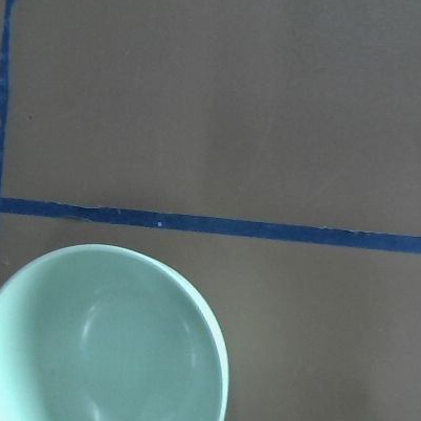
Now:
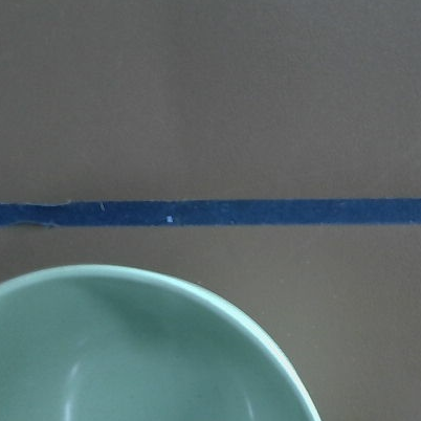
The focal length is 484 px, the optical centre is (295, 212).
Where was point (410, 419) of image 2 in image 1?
[297, 370]
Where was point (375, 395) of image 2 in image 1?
[276, 351]
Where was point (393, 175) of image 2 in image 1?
[301, 211]
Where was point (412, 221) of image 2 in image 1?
[310, 241]
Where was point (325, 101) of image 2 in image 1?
[263, 159]
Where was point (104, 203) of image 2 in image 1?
[120, 210]
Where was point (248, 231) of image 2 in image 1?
[207, 237]
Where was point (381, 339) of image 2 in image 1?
[284, 315]
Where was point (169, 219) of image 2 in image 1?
[159, 224]
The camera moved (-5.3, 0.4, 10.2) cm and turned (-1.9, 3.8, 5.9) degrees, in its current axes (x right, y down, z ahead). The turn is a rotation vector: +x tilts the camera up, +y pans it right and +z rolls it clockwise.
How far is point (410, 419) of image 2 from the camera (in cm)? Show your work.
Match in image 1: (297, 370)
Lens distortion: small
With the camera's turn undone = (297, 370) rotated by (1.9, -3.8, -5.9) degrees = (280, 353)
Shift in x = 280 - 410 = -130 px
Pixels from centre = 280 - 295 = -15 px
Depth = (focal length * move right - pixels from centre * move ahead) / shift = (484 * (-5.3) - (-15) * 10.2) / (-130) = (-2565.2 - (-153)) / (-130) = -2412.2 / (-130) = 18.6 cm
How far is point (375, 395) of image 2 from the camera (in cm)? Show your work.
Match in image 1: (276, 351)
Lens distortion: small
With the camera's turn undone = (276, 351) rotated by (1.9, -3.8, -5.9) degrees = (258, 337)
Shift in x = 258 - 375 = -117 px
Pixels from centre = 258 - 295 = -37 px
Depth = (focal length * move right - pixels from centre * move ahead) / shift = (484 * (-5.3) - (-37) * 10.2) / (-117) = (-2565.2 - (-377.4)) / (-117) = -2187.8 / (-117) = 18.7 cm
